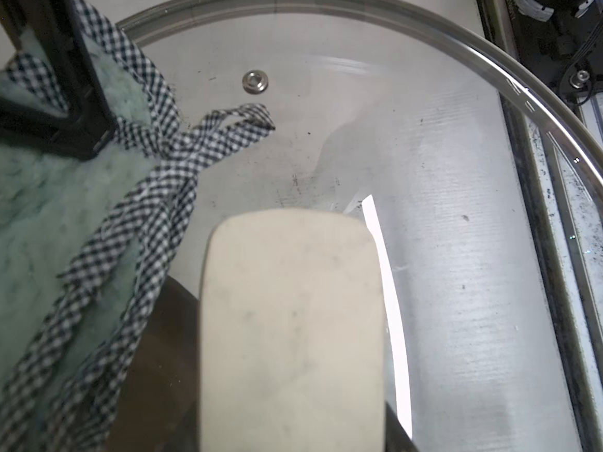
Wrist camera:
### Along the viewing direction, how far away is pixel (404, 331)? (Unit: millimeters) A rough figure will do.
Pixel (404, 331) sits about 290 millimeters away.

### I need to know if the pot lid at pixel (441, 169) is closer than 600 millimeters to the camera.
Yep.

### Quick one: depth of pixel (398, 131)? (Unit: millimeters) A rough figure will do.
It's 322 millimeters away.

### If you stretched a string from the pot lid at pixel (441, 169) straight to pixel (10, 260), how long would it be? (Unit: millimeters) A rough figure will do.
Around 305 millimeters, point to point.

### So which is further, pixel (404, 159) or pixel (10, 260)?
My answer is pixel (404, 159).

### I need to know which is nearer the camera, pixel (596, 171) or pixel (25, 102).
Pixel (25, 102) is closer to the camera.

